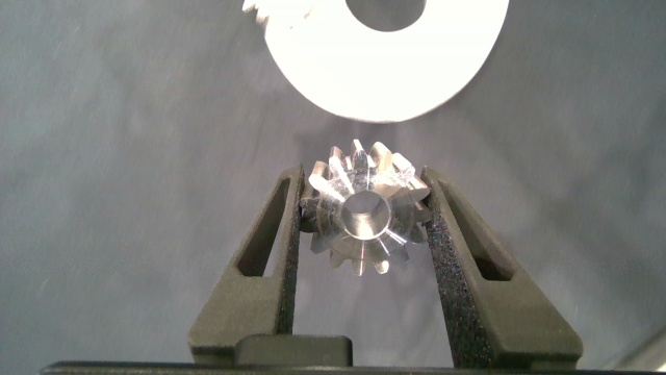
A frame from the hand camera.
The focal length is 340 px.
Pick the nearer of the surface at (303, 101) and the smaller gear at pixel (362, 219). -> smaller gear at pixel (362, 219)
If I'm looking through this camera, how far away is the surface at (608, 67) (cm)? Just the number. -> 20.6
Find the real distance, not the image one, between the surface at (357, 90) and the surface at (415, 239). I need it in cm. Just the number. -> 11.7
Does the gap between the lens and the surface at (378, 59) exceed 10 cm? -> yes
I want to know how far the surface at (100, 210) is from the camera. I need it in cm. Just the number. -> 21.0
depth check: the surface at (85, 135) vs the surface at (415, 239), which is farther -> surface at (85, 135)
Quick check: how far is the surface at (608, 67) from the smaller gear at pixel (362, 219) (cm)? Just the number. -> 20.4
